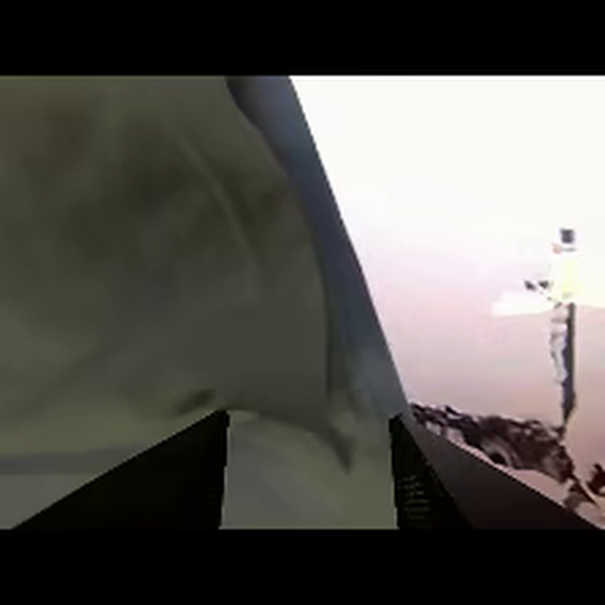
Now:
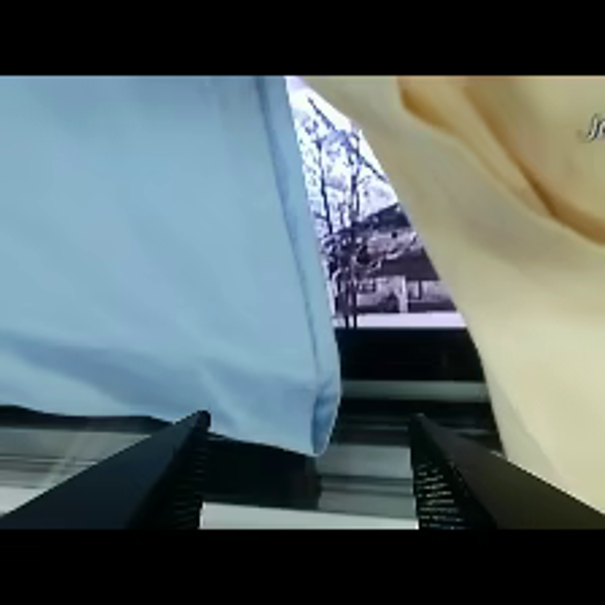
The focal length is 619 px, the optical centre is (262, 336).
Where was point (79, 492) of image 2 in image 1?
on the gripper
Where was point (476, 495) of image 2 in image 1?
on the gripper
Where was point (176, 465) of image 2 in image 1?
on the gripper
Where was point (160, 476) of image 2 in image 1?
on the gripper
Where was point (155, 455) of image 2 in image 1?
on the gripper
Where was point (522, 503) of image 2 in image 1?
on the gripper
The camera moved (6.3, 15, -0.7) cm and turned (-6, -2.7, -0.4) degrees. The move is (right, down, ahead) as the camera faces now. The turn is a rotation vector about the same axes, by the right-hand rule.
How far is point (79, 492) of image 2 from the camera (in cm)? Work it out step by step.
In image 1: it moves with the camera, so can't triangulate
Depth by eye ≈ 11.1 cm
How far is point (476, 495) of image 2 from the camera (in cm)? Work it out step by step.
In image 1: it moves with the camera, so can't triangulate
Depth by eye ≈ 12.1 cm
